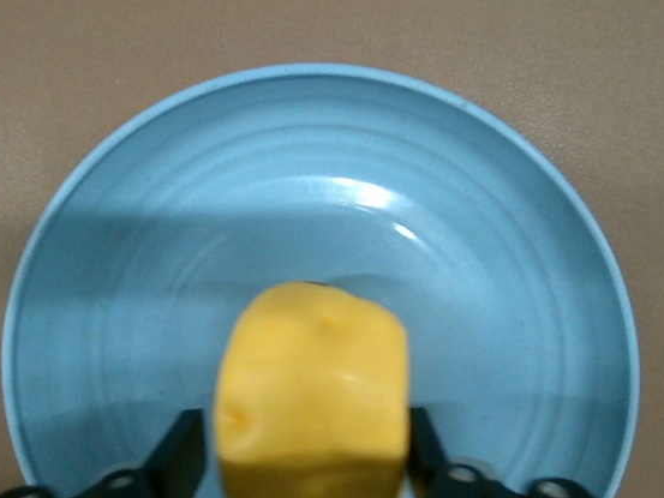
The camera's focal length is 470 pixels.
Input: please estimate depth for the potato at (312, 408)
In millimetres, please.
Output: 115 millimetres
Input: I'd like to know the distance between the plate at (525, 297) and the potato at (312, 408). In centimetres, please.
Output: 7.8 centimetres
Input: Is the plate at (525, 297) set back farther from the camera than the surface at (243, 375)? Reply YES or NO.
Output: YES
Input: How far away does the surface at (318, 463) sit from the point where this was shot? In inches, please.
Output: 4.5 inches
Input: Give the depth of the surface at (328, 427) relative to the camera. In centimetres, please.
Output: 11.5 centimetres
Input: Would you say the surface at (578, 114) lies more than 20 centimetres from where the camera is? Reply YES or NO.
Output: NO
